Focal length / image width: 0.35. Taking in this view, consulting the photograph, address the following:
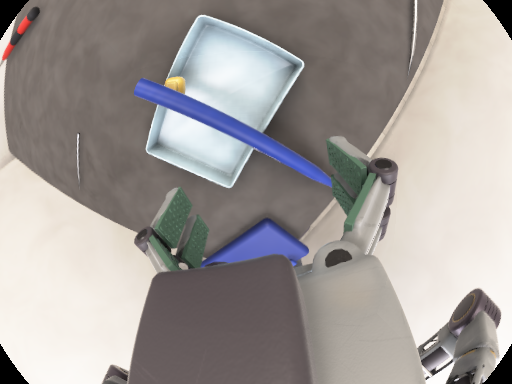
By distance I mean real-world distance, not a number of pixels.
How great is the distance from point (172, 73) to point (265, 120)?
0.117 m

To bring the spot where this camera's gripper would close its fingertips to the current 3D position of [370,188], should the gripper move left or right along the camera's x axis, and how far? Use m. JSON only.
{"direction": "right", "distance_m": 0.045}

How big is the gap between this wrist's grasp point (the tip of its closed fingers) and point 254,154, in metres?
0.105

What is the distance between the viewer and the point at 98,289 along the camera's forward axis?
55.5 centimetres

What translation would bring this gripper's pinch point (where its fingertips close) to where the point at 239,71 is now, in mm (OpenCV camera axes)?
(-21, -133, 32)

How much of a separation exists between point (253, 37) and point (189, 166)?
0.166 metres

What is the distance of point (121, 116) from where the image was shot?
0.604ft

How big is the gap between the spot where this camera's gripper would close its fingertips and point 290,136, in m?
0.114

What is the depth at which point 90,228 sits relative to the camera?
0.752 meters

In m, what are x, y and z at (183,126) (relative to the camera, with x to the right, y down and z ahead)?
(-0.090, -0.082, 0.201)

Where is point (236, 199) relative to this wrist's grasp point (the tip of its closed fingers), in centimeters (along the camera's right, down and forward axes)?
(-3.2, 1.2, 13.3)

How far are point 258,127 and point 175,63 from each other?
0.122 metres

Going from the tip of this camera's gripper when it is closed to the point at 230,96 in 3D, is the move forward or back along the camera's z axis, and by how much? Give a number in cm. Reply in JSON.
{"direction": "forward", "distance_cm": 4.8}

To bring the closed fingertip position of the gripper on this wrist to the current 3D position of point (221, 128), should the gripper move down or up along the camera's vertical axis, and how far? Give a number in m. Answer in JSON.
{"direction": "up", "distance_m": 0.057}

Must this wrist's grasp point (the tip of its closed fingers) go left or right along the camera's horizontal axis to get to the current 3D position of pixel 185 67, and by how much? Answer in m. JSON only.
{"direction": "left", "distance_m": 0.084}

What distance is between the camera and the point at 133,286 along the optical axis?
2.262 ft

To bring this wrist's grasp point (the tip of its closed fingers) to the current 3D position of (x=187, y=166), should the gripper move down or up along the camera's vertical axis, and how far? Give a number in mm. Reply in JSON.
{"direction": "up", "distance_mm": 30}

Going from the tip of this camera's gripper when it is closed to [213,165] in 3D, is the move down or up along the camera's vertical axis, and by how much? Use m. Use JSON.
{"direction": "up", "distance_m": 0.034}

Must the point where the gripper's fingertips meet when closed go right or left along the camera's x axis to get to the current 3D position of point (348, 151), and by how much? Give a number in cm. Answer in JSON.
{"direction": "right", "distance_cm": 4.9}

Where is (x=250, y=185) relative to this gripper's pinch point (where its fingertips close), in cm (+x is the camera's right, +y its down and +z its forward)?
(-1.1, -0.8, 12.0)
